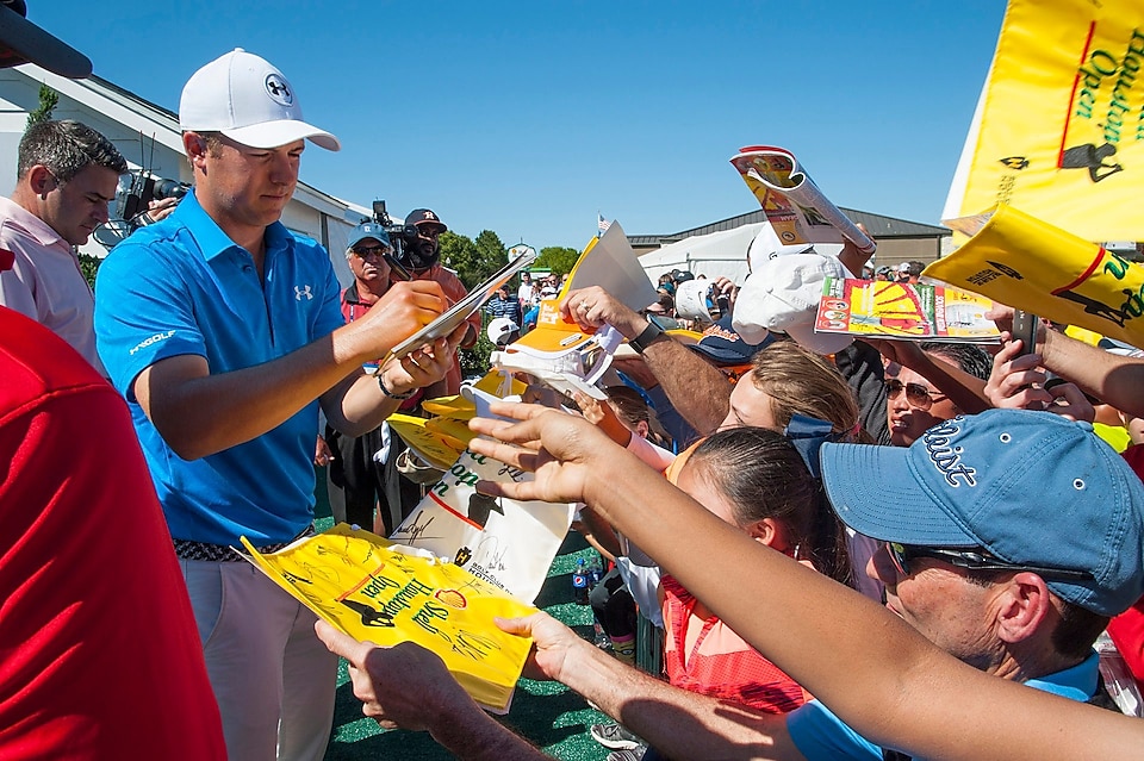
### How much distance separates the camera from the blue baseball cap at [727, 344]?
8.3 feet

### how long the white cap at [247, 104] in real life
0.9 feet

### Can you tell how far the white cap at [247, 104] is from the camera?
5.3 feet

